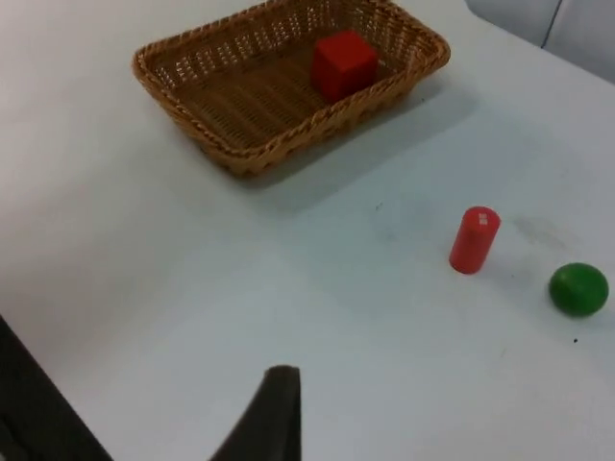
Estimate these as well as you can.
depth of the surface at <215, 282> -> 19.7 inches
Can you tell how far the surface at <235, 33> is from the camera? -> 25.2 inches
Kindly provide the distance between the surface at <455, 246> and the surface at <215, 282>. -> 8.2 inches
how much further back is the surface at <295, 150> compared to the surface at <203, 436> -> 7.0 inches
